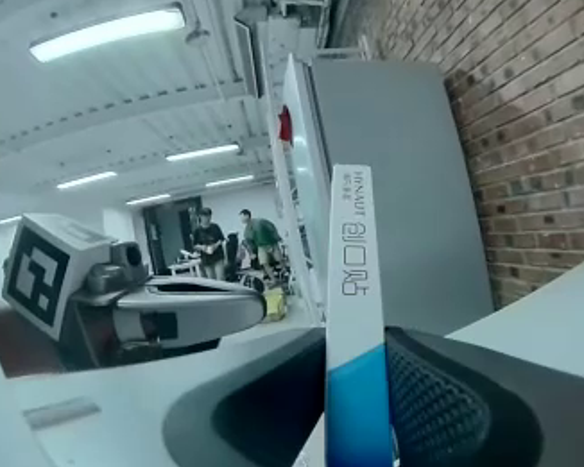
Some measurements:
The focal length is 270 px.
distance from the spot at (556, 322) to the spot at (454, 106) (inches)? 34.4 inches
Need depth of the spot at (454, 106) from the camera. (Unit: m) 0.847 metres
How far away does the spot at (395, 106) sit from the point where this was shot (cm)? 77.5 centimetres
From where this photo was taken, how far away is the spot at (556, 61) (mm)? 387 millimetres
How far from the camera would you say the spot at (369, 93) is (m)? 0.768 metres
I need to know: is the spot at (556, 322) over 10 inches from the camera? yes
